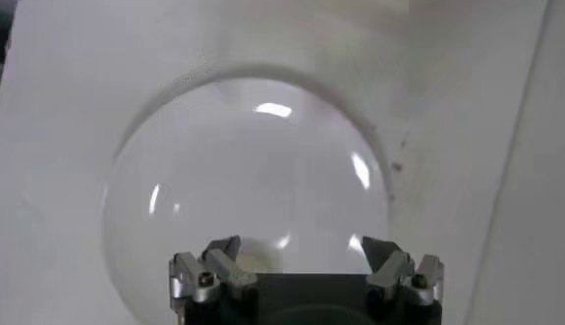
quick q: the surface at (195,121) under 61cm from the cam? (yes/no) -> Yes.
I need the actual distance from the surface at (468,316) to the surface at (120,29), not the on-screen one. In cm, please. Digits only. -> 55.7
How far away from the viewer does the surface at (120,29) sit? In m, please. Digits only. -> 0.349
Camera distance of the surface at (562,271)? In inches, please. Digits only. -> 17.7
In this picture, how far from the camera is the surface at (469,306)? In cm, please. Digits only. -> 43.1
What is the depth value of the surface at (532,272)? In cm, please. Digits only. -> 44.3
